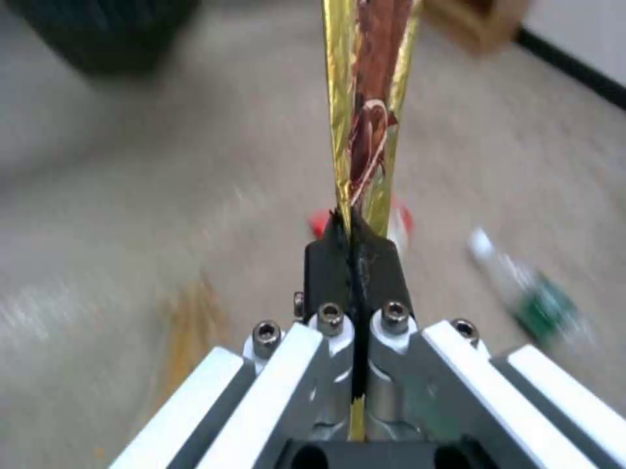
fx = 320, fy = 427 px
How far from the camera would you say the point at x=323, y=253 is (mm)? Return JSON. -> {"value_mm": 123}
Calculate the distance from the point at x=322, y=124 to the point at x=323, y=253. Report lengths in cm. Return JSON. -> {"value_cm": 49.4}
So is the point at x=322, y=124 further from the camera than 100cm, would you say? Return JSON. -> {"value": false}
